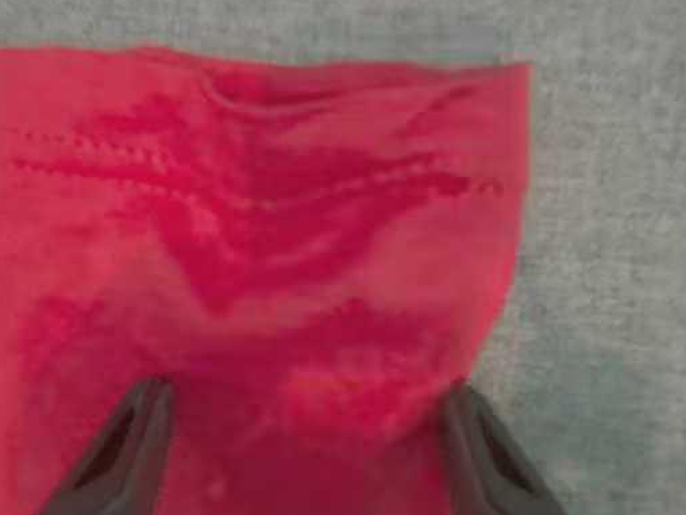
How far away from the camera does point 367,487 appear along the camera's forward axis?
0.11 meters

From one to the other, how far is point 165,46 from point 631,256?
0.297 ft

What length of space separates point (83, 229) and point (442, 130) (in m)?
0.07

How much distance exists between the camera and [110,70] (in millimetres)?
122

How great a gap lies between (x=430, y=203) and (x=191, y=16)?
0.187 ft

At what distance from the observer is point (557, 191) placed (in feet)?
0.39

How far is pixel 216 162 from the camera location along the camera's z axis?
11.8 centimetres

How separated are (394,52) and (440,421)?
0.213 feet

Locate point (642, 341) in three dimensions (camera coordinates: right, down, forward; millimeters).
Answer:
(50, 14, 114)

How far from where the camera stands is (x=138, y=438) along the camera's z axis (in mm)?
90

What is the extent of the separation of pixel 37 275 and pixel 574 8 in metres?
0.11

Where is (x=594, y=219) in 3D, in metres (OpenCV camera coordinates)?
(0.042, -0.006, 0.118)

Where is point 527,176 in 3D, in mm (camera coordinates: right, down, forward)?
(31, -13, 119)

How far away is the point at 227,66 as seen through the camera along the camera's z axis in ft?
0.40

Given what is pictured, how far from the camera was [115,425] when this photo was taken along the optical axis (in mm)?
92

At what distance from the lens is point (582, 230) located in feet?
0.39

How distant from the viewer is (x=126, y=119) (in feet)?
0.39

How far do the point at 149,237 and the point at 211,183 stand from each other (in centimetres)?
1.5
